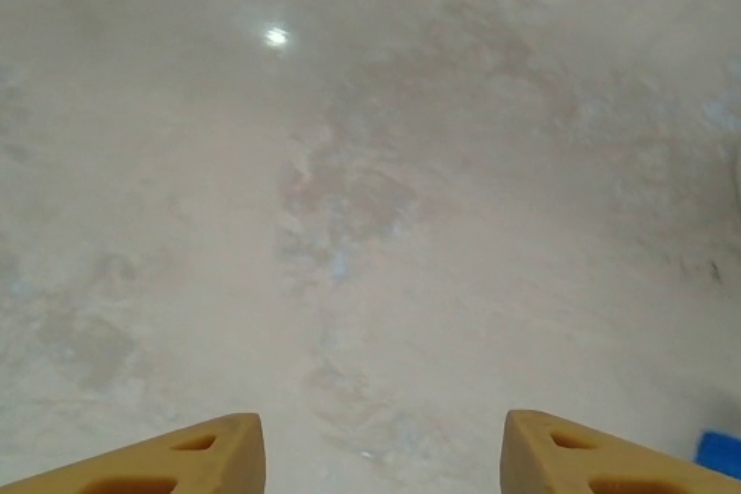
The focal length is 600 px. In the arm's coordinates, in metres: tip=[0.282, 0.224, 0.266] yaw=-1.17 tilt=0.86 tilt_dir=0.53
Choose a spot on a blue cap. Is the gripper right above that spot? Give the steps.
Blue cap: at (738, 458)
Spot straight below the gripper: (456, 455)
Error right in the image ≈ 0.129 m
Error up in the image ≈ -0.001 m
Image right, in the arm's axes = (cos(yaw), sin(yaw)) = (cos(-1.17), sin(-1.17)) = (0.390, -0.921)
Image up, in the arm's axes = (-sin(yaw), cos(yaw)) = (0.921, 0.390)
Move = error right × image right + error up × image up = 0.129 × (0.390, -0.921) + (-0.001) × (0.921, 0.390) = (0.049, -0.119) m
Goal = tip + move = (0.282, 0.224) + (0.049, -0.119) = (0.331, 0.105) m
Length of the move = √(0.049² + (-0.119)²) = 0.129 m
Lined up (within 0.02 m)? 0.129 ≥ 0.02, so no
